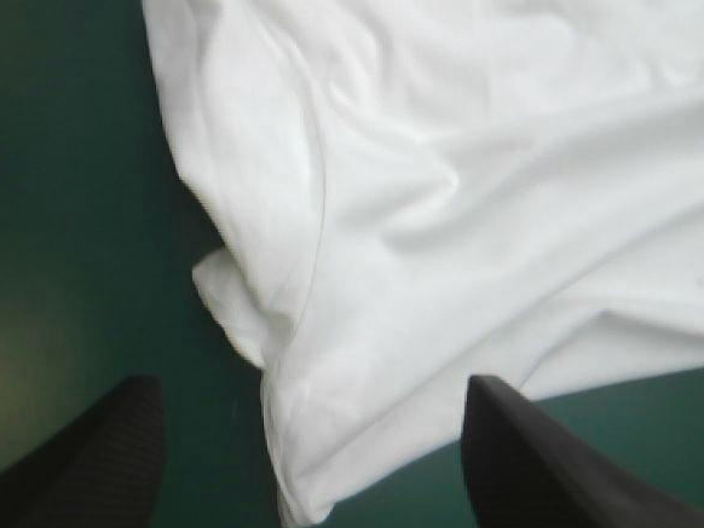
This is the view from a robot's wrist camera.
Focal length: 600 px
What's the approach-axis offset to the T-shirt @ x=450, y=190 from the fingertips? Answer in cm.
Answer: about 20.5 cm
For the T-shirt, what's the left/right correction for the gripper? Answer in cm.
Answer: right by 7.3 cm
